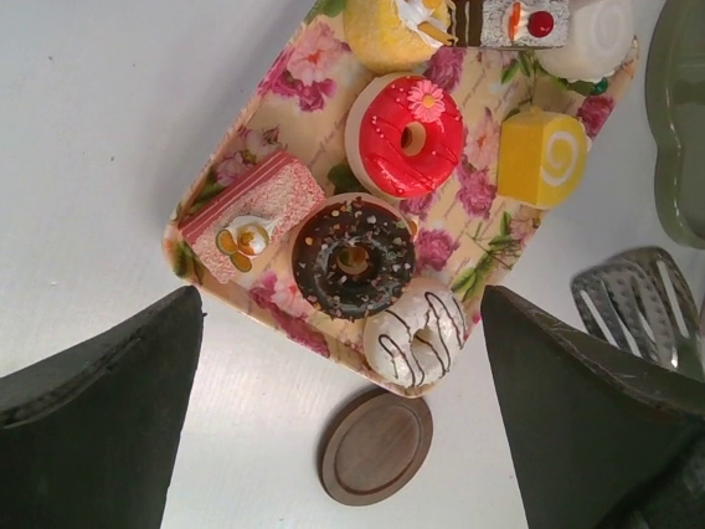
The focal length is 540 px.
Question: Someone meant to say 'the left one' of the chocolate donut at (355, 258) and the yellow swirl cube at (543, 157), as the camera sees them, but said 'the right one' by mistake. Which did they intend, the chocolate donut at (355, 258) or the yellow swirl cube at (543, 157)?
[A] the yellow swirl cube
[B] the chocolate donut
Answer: B

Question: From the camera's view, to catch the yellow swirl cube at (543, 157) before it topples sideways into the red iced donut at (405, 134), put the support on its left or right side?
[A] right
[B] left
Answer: B

